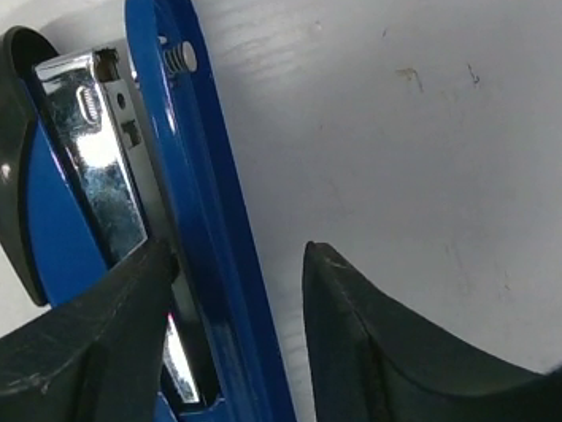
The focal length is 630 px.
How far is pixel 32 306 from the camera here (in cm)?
18.0

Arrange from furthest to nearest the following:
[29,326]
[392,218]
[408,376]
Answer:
[392,218], [29,326], [408,376]

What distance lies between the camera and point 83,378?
0.234ft

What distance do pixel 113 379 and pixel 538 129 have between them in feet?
0.406

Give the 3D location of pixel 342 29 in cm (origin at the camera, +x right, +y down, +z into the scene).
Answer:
(1.5, -4.6, 15.6)

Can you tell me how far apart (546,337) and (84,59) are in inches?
5.54

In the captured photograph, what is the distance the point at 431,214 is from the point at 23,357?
118 millimetres

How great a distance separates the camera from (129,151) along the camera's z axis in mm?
147

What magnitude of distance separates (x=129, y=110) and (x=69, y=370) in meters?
0.090

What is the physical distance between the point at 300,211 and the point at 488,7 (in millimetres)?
70

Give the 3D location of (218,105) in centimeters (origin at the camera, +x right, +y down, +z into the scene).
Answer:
(-1.6, -2.7, 16.0)

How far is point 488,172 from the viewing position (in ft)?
0.538

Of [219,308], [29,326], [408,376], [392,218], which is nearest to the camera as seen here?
[408,376]

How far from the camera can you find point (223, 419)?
0.156 m

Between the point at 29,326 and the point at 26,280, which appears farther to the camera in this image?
the point at 26,280

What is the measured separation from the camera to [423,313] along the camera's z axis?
17.5cm

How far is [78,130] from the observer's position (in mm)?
143

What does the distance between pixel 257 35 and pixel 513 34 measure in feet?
0.207

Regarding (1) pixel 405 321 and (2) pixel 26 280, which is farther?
(2) pixel 26 280

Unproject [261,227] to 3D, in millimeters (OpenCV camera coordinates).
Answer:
(-6, 4, 171)

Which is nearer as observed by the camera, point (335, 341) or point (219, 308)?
point (335, 341)

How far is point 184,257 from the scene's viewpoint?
0.145 meters

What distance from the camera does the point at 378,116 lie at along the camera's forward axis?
16.1cm
